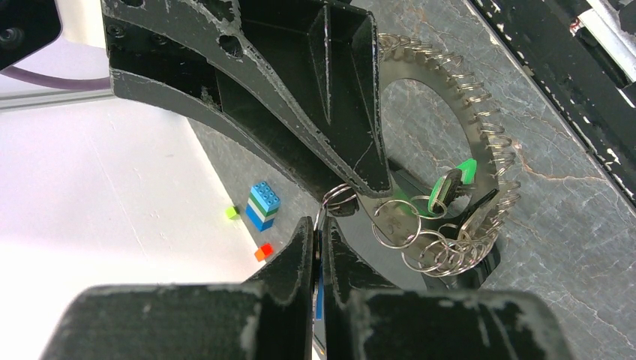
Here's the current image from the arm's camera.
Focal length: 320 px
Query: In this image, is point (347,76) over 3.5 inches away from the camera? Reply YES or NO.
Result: YES
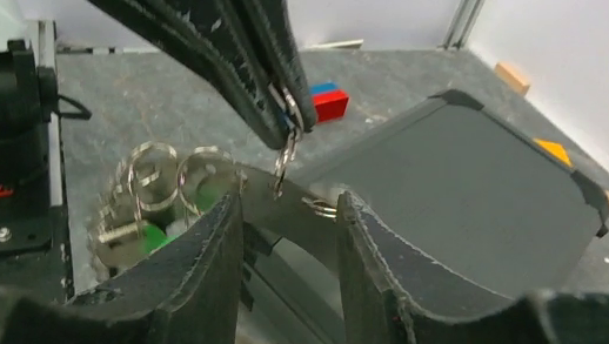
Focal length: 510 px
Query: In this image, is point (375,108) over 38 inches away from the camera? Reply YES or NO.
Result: NO
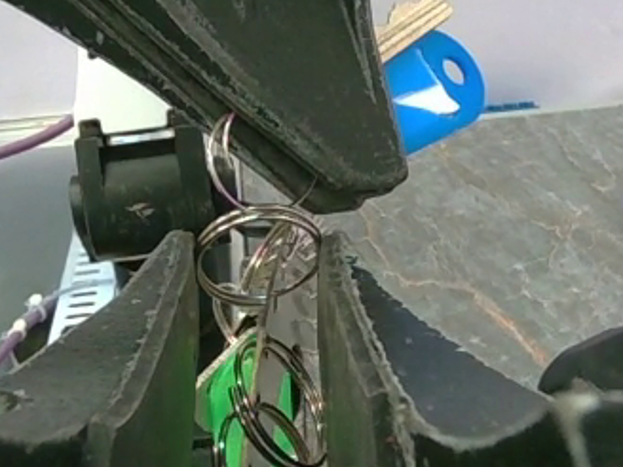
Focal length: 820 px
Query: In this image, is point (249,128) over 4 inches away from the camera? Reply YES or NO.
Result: YES
